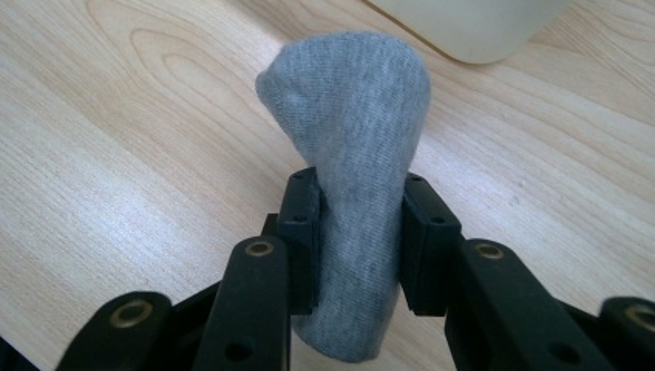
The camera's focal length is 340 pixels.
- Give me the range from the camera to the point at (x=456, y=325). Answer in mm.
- 70 mm
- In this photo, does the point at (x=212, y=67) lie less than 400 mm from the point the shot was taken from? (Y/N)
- Y
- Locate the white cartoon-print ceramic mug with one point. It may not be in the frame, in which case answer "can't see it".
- can't see it
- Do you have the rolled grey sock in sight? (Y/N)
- Y
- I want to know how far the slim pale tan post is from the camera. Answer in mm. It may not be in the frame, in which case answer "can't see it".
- can't see it
